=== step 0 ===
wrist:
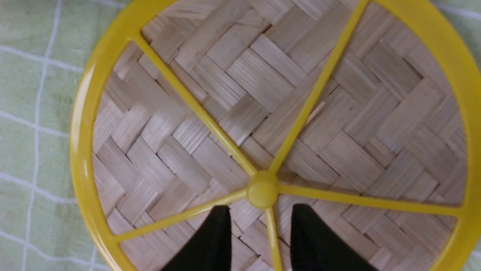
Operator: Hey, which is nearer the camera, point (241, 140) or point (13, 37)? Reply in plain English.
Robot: That would be point (241, 140).
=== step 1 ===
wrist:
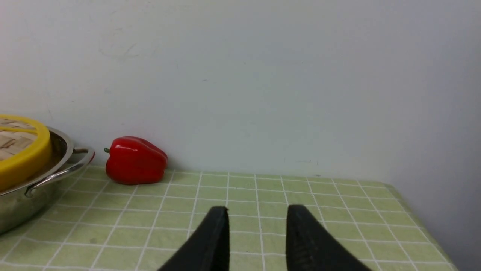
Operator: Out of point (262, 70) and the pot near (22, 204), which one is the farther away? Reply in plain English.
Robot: That's point (262, 70).
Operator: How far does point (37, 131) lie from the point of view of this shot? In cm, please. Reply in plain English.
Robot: About 48.1 centimeters.
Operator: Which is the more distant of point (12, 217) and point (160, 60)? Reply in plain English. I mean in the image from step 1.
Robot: That would be point (160, 60).
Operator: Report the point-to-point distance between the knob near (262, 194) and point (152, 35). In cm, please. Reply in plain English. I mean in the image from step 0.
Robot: 9.5 centimeters
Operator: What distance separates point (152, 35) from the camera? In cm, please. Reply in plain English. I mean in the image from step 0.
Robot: About 17.1 centimeters.
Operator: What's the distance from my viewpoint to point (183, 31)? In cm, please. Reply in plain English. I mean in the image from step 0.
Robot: 16.8 centimeters, roughly.
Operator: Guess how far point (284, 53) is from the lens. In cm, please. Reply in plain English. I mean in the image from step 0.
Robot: 16.2 centimeters or so.
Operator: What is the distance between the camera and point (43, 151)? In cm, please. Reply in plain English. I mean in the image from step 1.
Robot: 44.7 centimeters from the camera.
